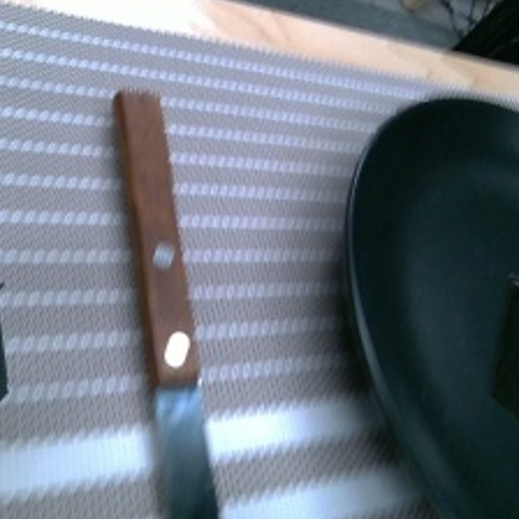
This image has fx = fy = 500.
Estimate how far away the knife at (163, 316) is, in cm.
14.3
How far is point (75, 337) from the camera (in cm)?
13.9
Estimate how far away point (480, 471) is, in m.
0.16
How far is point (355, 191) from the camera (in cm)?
16.2
